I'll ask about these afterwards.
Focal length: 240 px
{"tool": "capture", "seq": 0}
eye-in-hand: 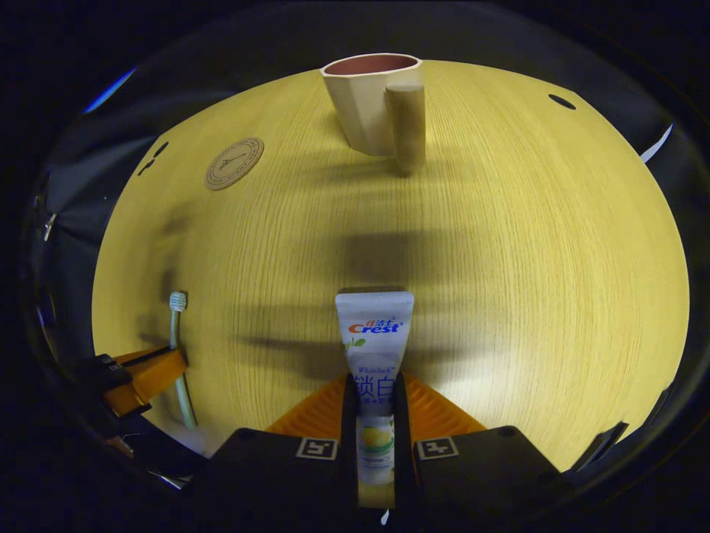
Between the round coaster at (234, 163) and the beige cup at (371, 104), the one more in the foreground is the beige cup.
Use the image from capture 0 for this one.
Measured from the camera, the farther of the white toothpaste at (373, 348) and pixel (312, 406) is the white toothpaste at (373, 348).
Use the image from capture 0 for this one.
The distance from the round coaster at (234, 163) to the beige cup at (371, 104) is 195 mm.
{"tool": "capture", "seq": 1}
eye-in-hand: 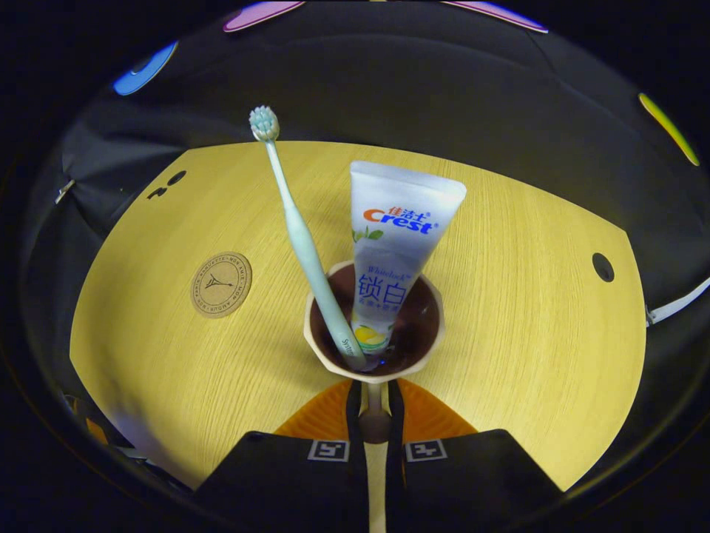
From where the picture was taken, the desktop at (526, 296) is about 224 mm away.
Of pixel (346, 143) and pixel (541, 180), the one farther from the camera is pixel (346, 143).
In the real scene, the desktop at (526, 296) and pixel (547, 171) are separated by 254 mm, point to point.
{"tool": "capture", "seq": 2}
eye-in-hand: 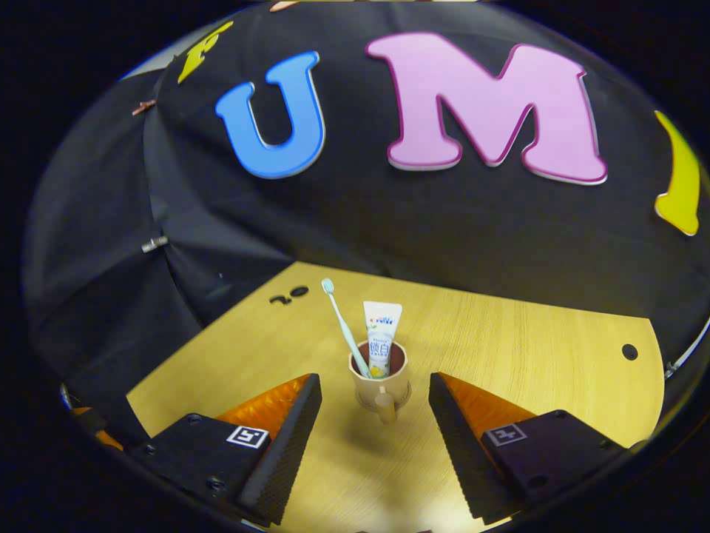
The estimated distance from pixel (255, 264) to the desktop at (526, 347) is 921 mm.
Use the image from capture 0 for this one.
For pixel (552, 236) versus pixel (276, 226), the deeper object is pixel (276, 226).
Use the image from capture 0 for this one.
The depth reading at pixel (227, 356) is 177 mm.
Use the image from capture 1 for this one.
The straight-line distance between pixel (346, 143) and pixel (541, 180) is 370 mm.
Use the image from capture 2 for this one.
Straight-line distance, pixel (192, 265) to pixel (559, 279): 1195 mm.
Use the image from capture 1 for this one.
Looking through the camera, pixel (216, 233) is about 319 mm away.
